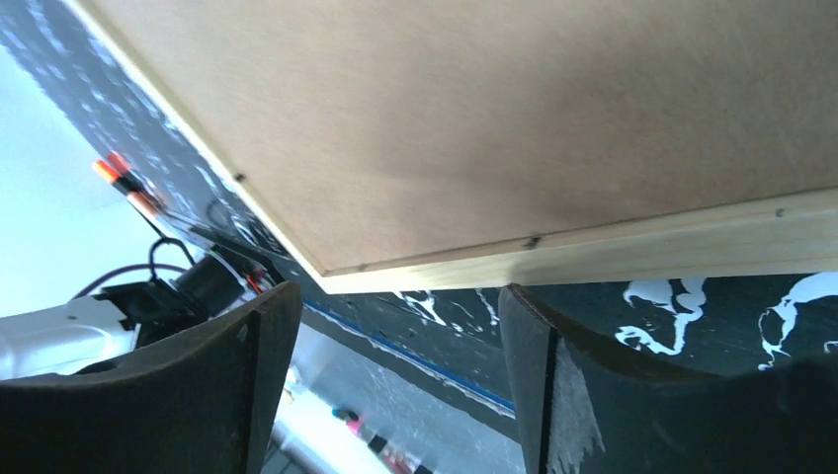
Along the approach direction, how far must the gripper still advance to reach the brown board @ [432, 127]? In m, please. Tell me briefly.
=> The along-axis distance from the fingertips to the brown board @ [432, 127] works out to 0.039 m.
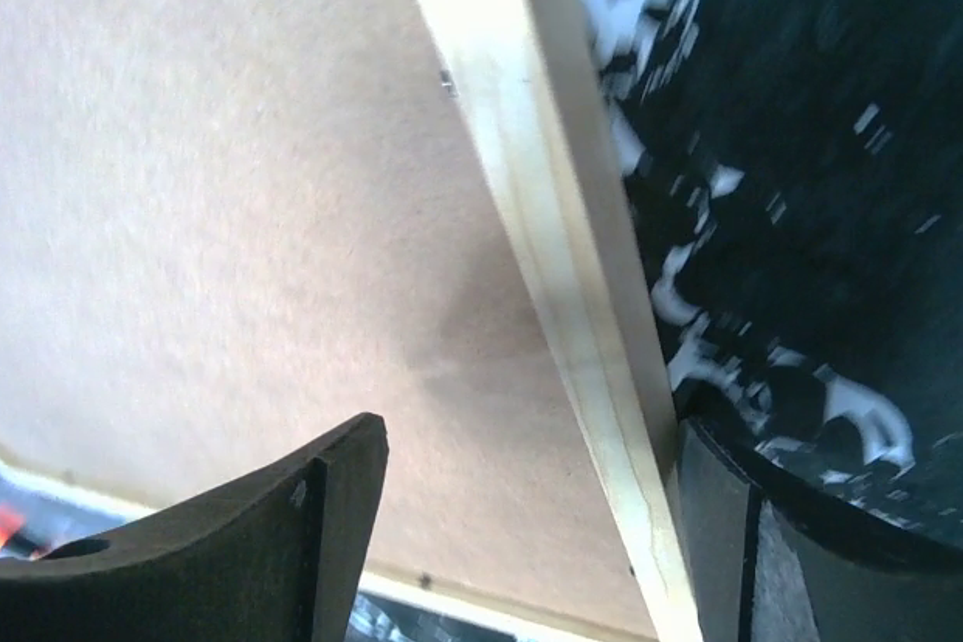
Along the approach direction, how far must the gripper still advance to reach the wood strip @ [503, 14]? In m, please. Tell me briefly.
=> The along-axis distance from the fingertips to the wood strip @ [503, 14] works out to 0.014 m.
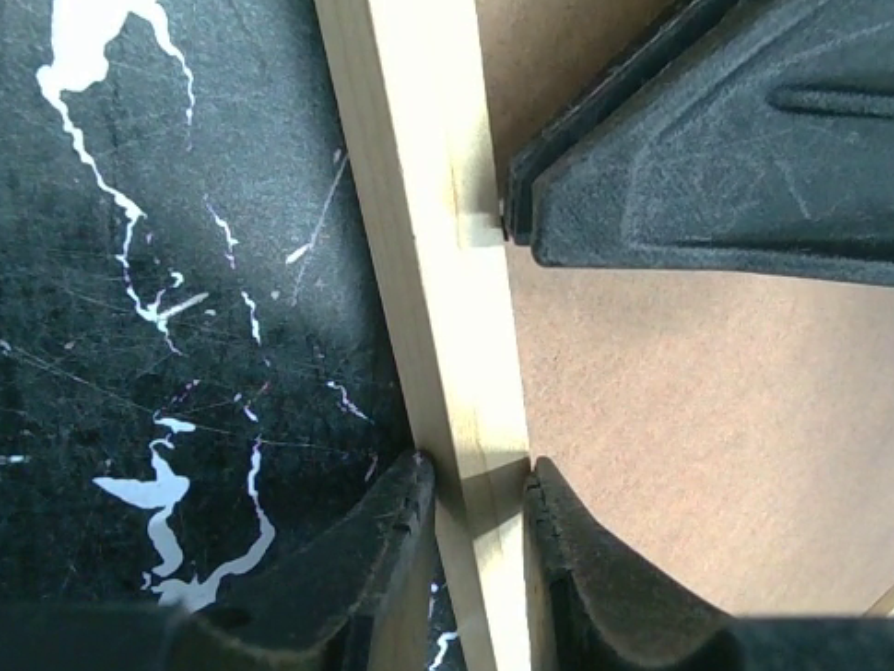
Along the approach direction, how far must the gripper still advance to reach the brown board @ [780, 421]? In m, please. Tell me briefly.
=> The along-axis distance from the fingertips to the brown board @ [780, 421] works out to 0.048 m.
